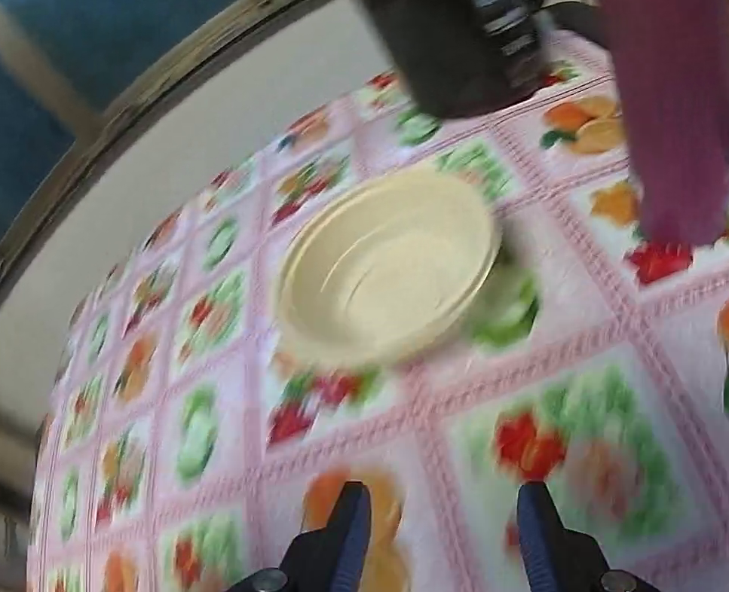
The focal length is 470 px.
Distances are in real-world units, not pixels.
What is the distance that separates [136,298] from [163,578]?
380 mm

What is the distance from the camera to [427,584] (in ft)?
0.609

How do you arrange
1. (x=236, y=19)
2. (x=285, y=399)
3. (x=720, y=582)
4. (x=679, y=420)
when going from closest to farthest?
1. (x=720, y=582)
2. (x=679, y=420)
3. (x=285, y=399)
4. (x=236, y=19)

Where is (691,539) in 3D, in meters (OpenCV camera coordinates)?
(0.133, 0.096, 0.135)

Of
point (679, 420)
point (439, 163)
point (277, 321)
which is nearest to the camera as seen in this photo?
point (679, 420)

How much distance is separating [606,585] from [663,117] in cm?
19.6

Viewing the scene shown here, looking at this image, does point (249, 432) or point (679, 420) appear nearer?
point (679, 420)

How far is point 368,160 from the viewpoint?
0.442 m

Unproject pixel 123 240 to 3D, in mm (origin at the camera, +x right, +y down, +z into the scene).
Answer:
(-760, -201, 1318)

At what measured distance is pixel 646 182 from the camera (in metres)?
0.208

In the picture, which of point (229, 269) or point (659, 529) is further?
point (229, 269)

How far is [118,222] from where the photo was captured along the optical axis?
1278mm

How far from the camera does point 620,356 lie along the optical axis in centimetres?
20.4

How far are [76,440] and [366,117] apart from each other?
505 millimetres

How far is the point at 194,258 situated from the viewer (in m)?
0.523

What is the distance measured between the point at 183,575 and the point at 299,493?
0.119m

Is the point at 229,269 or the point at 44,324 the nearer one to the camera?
the point at 229,269

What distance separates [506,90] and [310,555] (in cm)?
40.2

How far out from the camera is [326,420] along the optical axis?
0.275 meters

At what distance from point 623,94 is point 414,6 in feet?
0.737

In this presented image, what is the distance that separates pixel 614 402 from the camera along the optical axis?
0.629ft

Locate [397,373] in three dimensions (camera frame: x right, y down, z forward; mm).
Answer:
(19, 45, 269)

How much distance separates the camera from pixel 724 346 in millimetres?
175
